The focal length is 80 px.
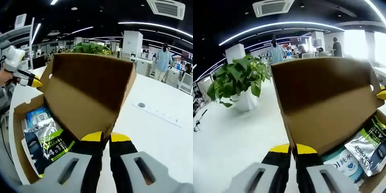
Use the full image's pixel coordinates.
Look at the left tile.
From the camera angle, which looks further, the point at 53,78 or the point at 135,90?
the point at 135,90

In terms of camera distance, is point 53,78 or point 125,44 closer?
point 53,78

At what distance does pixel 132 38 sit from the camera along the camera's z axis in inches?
159.37

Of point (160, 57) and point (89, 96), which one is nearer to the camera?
point (89, 96)

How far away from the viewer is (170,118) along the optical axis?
27.8cm

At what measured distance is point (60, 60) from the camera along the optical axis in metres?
0.27

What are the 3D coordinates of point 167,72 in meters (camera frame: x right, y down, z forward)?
(2.187, -0.743, 1.899)

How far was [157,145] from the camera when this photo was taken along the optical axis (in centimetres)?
19.0

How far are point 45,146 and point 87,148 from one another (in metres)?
0.14

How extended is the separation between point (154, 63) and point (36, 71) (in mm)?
2996

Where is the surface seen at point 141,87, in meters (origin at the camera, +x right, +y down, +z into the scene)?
(0.329, -0.066, 0.555)

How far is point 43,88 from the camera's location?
11.36 inches

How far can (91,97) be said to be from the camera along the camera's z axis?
17.5 centimetres

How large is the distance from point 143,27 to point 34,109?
5466 millimetres

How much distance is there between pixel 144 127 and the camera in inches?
10.44

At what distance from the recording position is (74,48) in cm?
51.0

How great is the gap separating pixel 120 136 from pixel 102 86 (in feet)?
0.33
